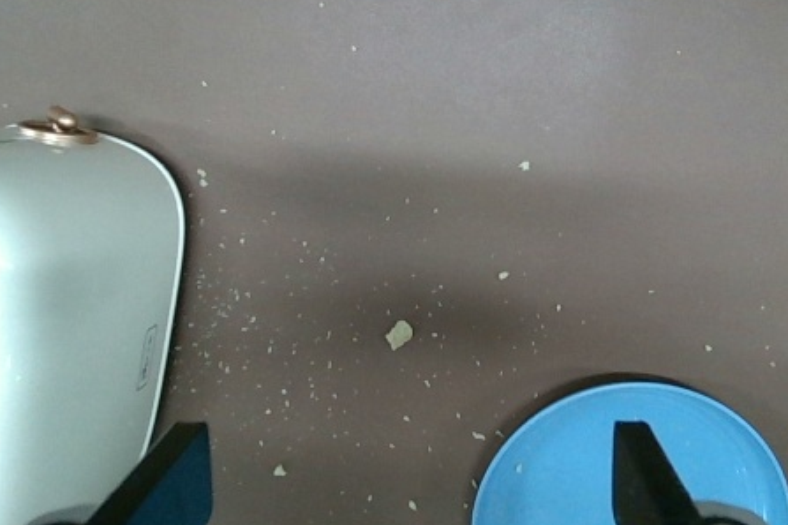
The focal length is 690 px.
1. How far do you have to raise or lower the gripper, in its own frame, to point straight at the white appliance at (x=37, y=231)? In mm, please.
In the tool frame, the vertical correction needed to align with the white appliance at (x=37, y=231) is 30mm up.
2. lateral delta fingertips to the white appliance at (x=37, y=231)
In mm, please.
164mm left to line up with the white appliance at (x=37, y=231).
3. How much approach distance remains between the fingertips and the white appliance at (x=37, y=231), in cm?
About 11.9cm.
